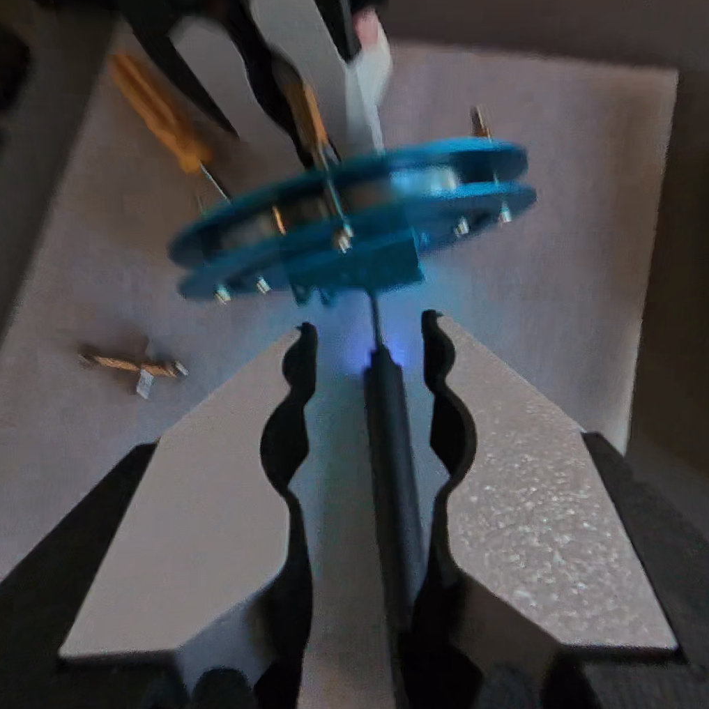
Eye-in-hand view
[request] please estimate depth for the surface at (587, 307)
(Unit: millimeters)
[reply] Maybe 231mm.
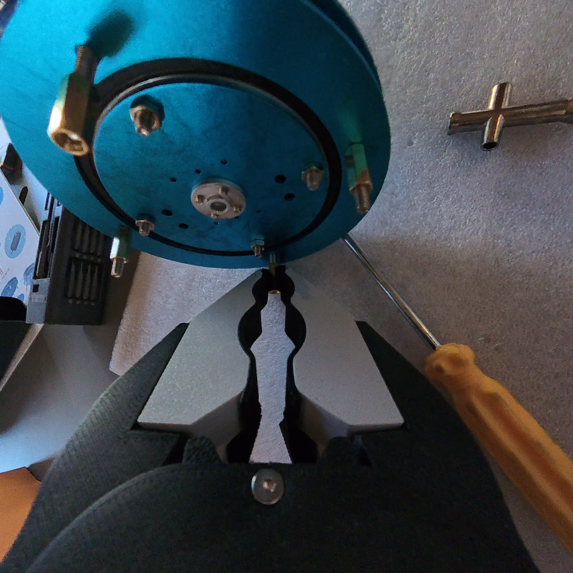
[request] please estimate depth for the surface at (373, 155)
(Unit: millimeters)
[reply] Maybe 86mm.
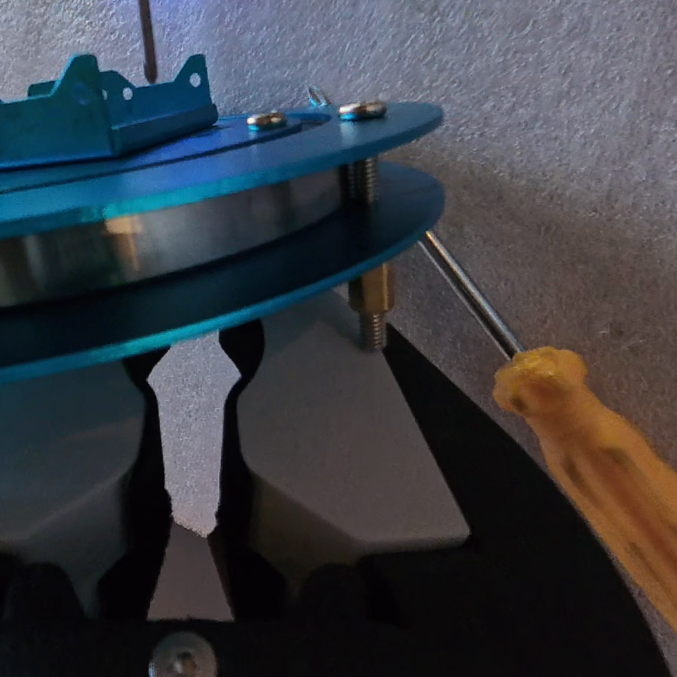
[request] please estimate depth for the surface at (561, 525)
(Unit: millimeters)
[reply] Maybe 77mm.
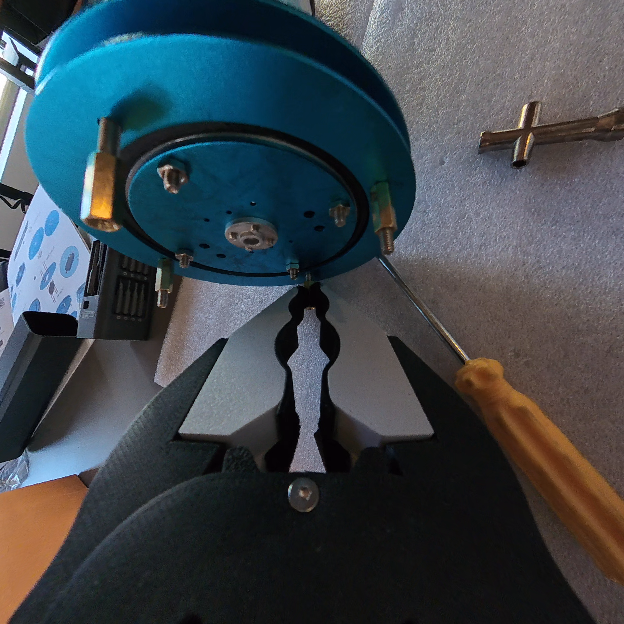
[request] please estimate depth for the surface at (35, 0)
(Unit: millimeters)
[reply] Maybe 787mm.
